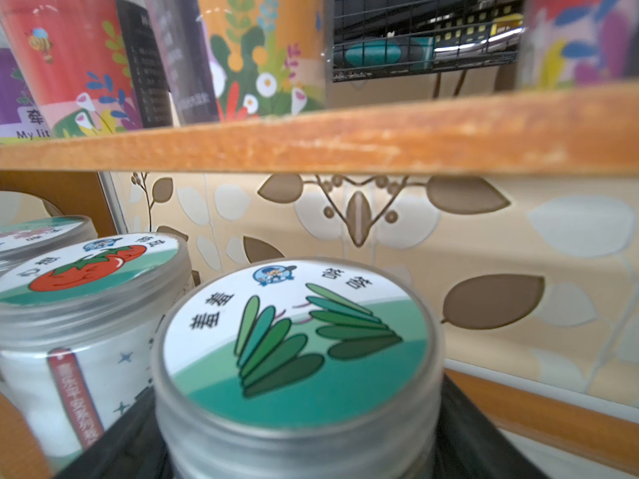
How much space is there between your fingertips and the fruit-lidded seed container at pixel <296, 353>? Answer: 0.03 m.
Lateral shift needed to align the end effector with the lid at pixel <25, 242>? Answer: Left by 0.18 m.
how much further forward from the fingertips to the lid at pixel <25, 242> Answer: 0.09 m.
